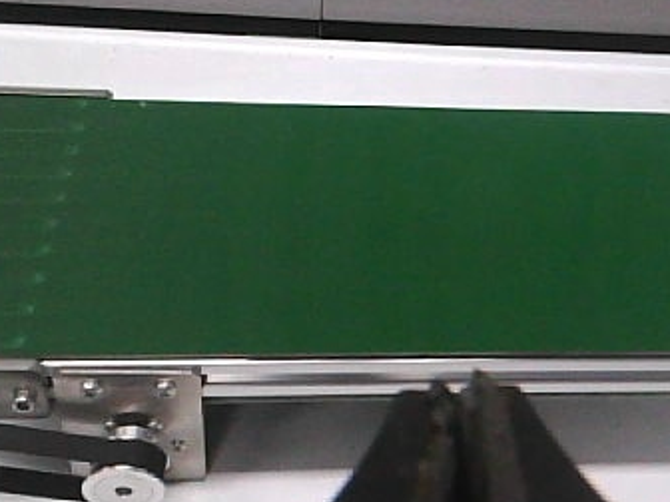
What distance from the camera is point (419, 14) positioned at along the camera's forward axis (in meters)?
0.61

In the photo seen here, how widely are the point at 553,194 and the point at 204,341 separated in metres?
0.16

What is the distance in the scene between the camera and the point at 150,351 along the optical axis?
351 millimetres

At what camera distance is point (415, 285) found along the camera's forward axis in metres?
0.38

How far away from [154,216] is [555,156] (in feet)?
0.57

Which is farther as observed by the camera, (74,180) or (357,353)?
(74,180)

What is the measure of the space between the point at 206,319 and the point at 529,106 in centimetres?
28.9

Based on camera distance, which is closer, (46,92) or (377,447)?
(377,447)

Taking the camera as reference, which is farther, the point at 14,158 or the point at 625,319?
the point at 14,158

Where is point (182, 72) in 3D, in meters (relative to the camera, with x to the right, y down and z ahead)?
(-0.088, -0.105, 0.586)

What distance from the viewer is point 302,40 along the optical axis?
61.5 cm

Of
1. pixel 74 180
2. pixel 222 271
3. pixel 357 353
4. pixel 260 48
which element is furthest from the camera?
pixel 260 48

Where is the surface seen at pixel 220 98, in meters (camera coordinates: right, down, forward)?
(-0.065, -0.087, 0.568)

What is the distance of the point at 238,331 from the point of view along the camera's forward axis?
1.175 ft

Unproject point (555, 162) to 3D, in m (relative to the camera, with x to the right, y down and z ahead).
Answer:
(0.098, -0.040, 0.429)

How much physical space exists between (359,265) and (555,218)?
8.7 cm

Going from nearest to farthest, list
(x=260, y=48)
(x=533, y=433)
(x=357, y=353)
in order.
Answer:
(x=533, y=433)
(x=357, y=353)
(x=260, y=48)

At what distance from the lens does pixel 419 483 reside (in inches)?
3.57

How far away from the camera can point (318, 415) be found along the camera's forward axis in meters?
0.42

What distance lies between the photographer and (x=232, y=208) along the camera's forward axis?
0.40 meters

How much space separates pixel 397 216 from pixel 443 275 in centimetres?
3.7

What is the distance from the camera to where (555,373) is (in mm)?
354

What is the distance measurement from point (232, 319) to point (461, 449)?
258mm
